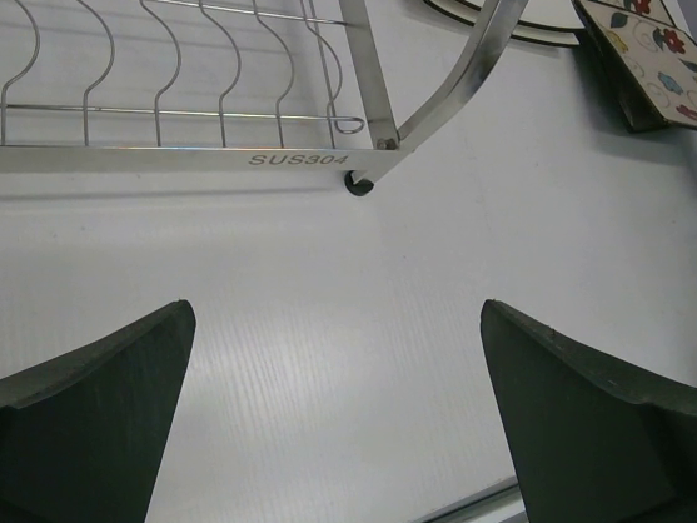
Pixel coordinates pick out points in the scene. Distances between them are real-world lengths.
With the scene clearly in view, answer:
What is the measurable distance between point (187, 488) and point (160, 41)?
29.9 centimetres

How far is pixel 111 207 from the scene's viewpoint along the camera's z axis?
304 millimetres

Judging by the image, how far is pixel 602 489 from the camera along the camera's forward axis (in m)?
0.082

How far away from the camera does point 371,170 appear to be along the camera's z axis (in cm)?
35.2

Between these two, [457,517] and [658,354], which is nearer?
[457,517]

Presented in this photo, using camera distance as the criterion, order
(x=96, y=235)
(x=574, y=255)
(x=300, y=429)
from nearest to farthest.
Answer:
(x=96, y=235)
(x=300, y=429)
(x=574, y=255)

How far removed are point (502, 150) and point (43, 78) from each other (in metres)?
0.383

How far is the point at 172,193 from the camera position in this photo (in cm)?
32.3

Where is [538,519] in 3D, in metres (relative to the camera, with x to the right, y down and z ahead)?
(0.042, 0.057, 0.109)

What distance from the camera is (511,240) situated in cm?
44.9

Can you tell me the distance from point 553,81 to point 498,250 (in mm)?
232

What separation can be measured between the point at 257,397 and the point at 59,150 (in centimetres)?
18.2

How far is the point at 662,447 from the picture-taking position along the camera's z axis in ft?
0.219

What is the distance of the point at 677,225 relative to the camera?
1.880 feet

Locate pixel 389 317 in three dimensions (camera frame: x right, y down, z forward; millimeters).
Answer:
(31, 42, 373)

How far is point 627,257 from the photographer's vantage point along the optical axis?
51.7 centimetres

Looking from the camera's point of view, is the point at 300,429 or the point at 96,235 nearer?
the point at 96,235

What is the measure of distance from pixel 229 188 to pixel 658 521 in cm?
31.2

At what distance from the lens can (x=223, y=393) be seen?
30.7 centimetres

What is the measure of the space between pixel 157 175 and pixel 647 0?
68.6 centimetres

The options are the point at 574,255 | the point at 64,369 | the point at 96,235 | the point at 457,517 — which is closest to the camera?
the point at 64,369

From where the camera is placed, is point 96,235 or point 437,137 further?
point 437,137

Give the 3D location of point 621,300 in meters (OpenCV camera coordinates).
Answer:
(0.274, 0.040, 0.496)
